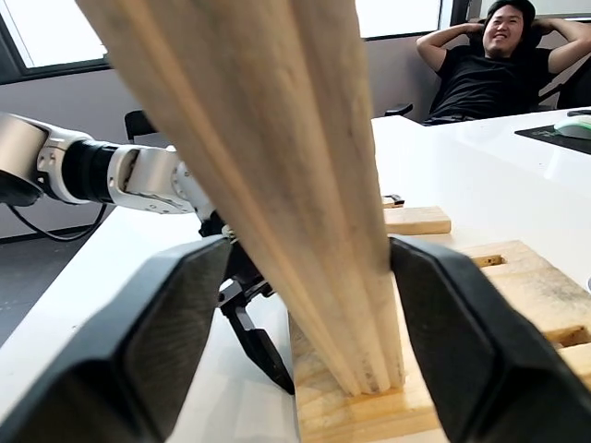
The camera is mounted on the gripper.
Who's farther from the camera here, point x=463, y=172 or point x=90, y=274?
point x=463, y=172
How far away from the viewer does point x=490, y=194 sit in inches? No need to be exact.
14
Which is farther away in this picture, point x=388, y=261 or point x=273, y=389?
point x=273, y=389
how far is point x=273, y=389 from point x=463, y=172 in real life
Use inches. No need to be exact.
16
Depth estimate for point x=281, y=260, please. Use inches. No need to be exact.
3
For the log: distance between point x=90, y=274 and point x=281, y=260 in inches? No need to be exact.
13
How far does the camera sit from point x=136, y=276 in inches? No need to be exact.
3
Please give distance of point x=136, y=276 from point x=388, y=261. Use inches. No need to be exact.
3
